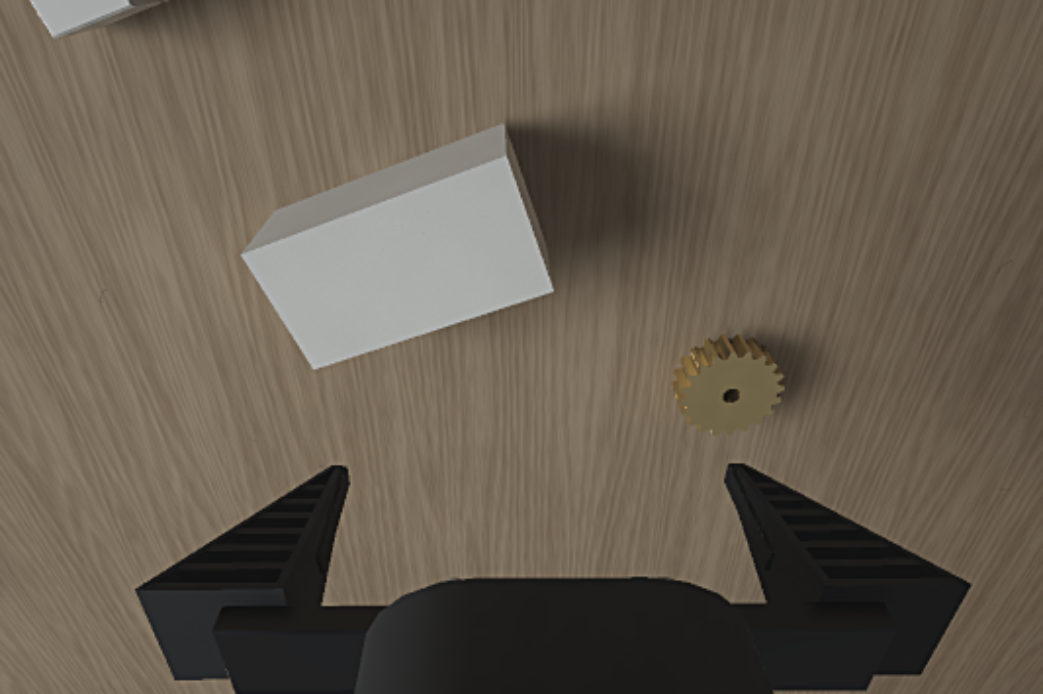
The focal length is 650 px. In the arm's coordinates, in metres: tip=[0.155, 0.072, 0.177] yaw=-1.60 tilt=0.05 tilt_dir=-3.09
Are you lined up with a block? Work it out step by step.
Block: at (404, 251)
Spot straight below the gripper: (522, 296)
Offset right in the image ≈ -0.036 m
Offset up in the image ≈ 0.033 m
Image right, in the arm's axes = (cos(yaw), sin(yaw)) = (cos(-1.60), sin(-1.60)) = (-0.029, -1.000)
Image up, in the arm's axes = (-sin(yaw), cos(yaw)) = (1.000, -0.029)
Move = offset right × image right + offset up × image up = -0.036 × (-0.029, -1.000) + 0.033 × (1.000, -0.029) = (0.034, 0.035) m
Target = tip + move = (0.155, 0.072) + (0.034, 0.035) = (0.189, 0.107) m
Length of the move = √(0.034² + 0.035²) = 0.049 m
Lined up (within 0.02 m)? 0.049 ≥ 0.02, so no
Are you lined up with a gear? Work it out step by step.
Gear: at (726, 384)
Spot straight below the gripper: (522, 296)
Offset right in the image ≈ 0.078 m
Offset up in the image ≈ -0.031 m
Image right, in the arm's axes = (cos(yaw), sin(yaw)) = (cos(-1.60), sin(-1.60)) = (-0.029, -1.000)
Image up, in the arm's axes = (-sin(yaw), cos(yaw)) = (1.000, -0.029)
Move = offset right × image right + offset up × image up = 0.078 × (-0.029, -1.000) + (-0.031) × (1.000, -0.029) = (-0.033, -0.077) m
Target = tip + move = (0.155, 0.072) + (-0.033, -0.077) = (0.122, -0.005) m
Length of the move = √((-0.033)² + (-0.077)²) = 0.084 m
Lined up (within 0.02 m)? 0.084 ≥ 0.02, so no
